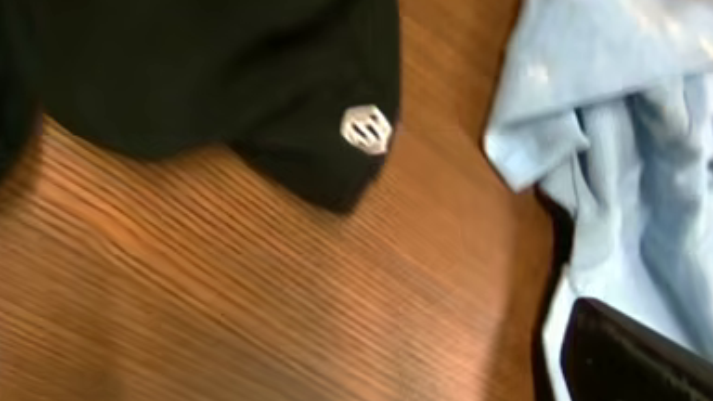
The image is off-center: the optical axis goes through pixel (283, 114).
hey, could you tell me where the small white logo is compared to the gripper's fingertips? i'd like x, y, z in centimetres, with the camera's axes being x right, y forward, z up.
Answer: (3.0, 11.9, 3.1)
